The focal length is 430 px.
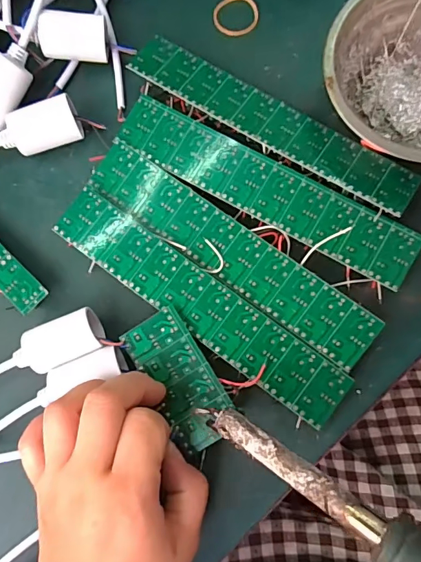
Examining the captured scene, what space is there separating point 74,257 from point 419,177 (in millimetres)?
228

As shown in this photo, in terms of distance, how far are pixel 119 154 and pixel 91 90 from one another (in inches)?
2.63

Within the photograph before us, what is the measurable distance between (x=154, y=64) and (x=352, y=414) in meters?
0.262

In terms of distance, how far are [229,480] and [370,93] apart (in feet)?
0.896

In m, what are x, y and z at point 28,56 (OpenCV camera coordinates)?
(-0.123, -0.151, 0.297)

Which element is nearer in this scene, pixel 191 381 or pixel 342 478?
pixel 191 381

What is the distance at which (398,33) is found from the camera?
0.304m

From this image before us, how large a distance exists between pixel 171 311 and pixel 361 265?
11.9 centimetres

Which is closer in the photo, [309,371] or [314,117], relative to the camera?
[309,371]

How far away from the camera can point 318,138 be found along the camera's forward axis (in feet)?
0.935

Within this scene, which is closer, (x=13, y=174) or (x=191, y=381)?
(x=191, y=381)

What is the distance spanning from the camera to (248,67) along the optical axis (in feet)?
1.041

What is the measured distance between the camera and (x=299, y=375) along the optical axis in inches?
9.90

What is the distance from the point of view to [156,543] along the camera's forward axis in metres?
0.196

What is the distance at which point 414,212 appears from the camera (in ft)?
0.926

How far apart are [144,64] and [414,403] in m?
0.376

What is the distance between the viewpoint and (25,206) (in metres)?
0.300

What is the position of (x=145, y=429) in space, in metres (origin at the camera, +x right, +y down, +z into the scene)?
(-0.031, 0.071, 0.202)

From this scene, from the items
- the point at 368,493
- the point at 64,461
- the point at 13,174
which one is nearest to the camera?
the point at 64,461

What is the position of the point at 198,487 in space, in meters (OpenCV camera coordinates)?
(-0.007, 0.112, 0.228)

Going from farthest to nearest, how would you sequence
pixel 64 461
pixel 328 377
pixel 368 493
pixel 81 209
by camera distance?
pixel 368 493 → pixel 81 209 → pixel 328 377 → pixel 64 461

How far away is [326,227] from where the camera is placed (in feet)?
0.888

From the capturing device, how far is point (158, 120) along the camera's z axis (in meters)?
0.291
